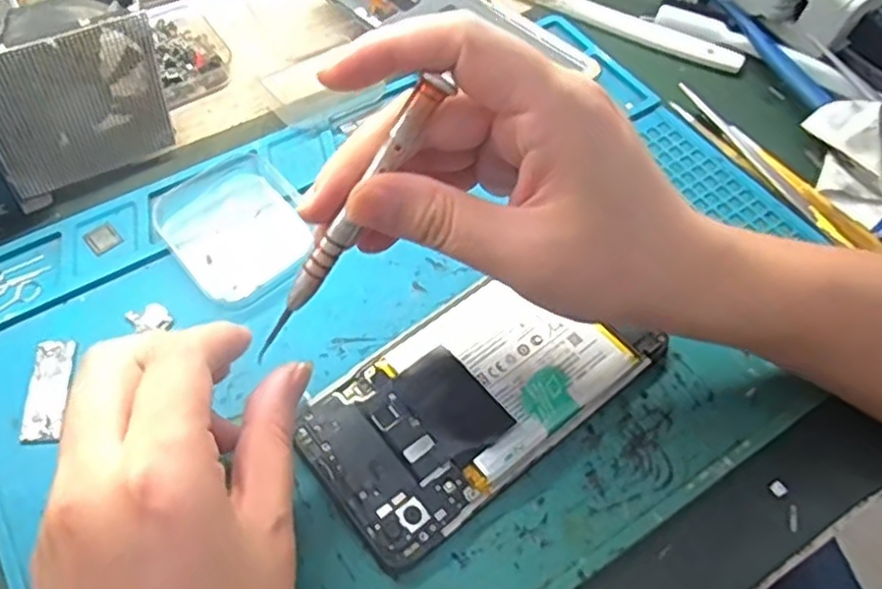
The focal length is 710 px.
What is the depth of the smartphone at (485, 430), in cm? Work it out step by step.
Edge pixels: (383, 570), (667, 339)
True span across the view ≈ 14.8 cm
Apparent span = √((667 − 383)² + (570 − 339)²) = 366 px
Distance = focal length × true span / apparent span = 710 × 14.8 / 366 = 28.7 cm
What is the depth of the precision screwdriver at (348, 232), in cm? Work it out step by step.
Edge pixels: (447, 73), (261, 353)
True span across the view ≈ 11.2 cm
Apparent span = √((447 − 261)² + (353 − 73)²) = 336 px
Distance = focal length × true span / apparent span = 710 × 11.2 / 336 = 23.7 cm
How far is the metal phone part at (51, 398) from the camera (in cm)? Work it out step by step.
Edge pixels: (58, 340), (37, 444)
True span across the view ≈ 4.3 cm
Apparent span = √((58 − 37)² + (444 − 340)²) = 106 px
Distance = focal length × true span / apparent span = 710 × 4.3 / 106 = 28.8 cm
